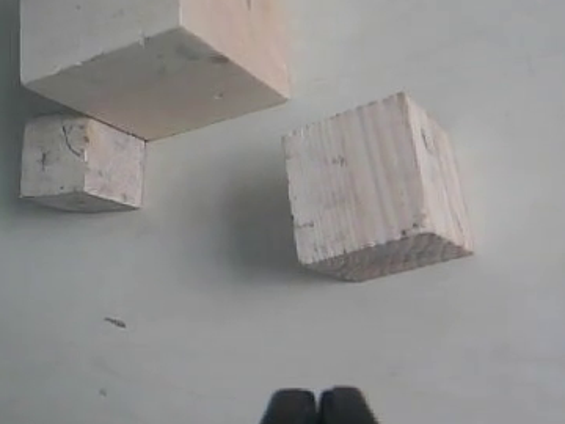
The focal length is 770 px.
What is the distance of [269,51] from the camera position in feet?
1.098

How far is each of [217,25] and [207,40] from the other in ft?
0.033

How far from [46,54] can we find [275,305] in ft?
0.450

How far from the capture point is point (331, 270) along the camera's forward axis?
28.5cm

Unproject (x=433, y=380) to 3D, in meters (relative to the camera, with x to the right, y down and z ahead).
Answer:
(0.057, 0.064, 0.288)

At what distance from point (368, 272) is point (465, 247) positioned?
0.127 feet

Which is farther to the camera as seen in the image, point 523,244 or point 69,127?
point 69,127

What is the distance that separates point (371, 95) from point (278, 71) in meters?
0.044

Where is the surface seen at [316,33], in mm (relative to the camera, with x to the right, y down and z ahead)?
(15, -79, 346)

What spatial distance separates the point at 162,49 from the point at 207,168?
0.260ft

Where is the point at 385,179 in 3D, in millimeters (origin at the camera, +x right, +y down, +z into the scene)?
(35, -11, 261)

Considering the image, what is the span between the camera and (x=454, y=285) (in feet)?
0.957

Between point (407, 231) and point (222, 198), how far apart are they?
0.404ft

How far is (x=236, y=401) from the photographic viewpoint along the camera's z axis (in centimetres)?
33.0

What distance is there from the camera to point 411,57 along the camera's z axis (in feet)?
1.050

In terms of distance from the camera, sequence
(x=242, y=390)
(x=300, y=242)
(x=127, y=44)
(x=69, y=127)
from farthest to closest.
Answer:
(x=69, y=127)
(x=242, y=390)
(x=127, y=44)
(x=300, y=242)

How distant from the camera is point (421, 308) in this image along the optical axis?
0.297 m

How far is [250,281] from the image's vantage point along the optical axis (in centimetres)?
33.8

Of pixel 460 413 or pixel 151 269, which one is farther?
pixel 151 269

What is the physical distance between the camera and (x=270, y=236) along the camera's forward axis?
0.337 meters

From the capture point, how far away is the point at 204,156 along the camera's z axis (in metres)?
0.365

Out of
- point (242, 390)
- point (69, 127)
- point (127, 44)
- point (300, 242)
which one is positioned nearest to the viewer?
point (300, 242)

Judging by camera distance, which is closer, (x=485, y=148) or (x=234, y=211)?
(x=485, y=148)
